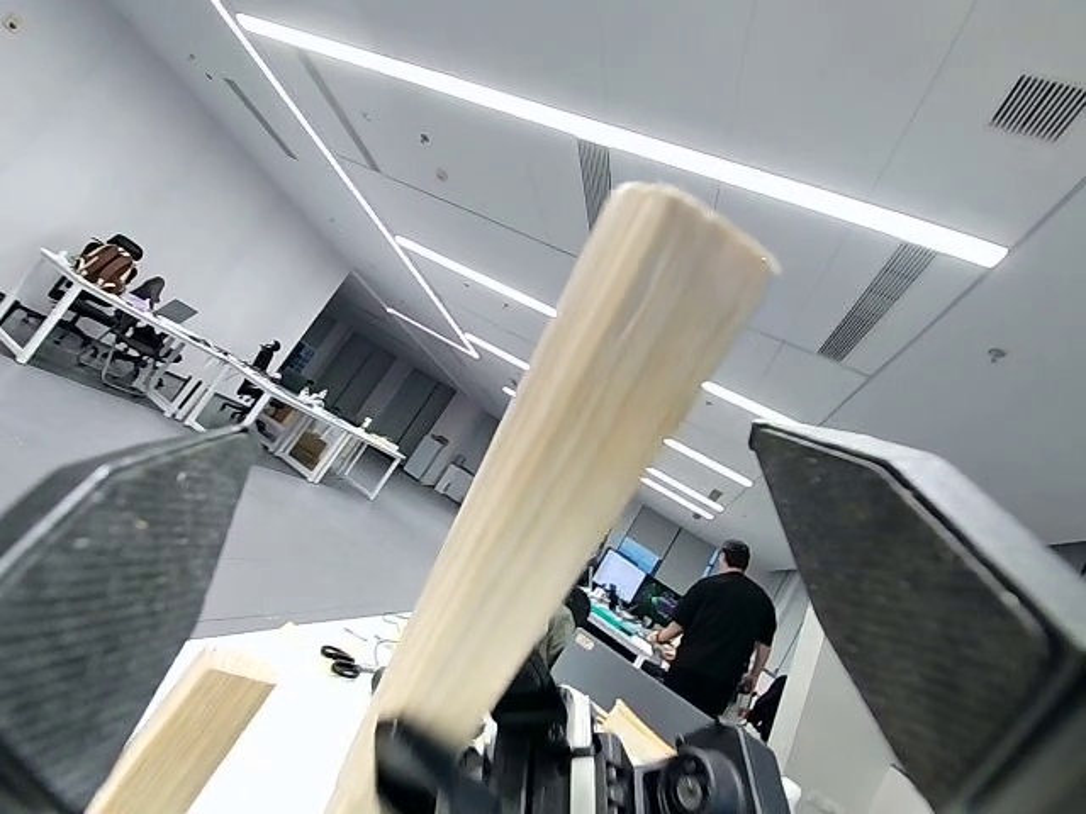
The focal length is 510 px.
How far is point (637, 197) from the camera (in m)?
0.098
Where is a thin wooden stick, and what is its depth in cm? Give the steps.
Pixel: (669, 280)
Opposite edges: (433, 734), (705, 209)
Apparent span = sqrt((705 - 433)^2 + (734 - 209)^2) = 591 px
True span ≈ 11.9 cm
Depth = focal length * true span / apparent span = 510 * 11.9 / 591 = 10.3 cm
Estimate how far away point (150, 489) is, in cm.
6.2
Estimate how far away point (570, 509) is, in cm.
9.8
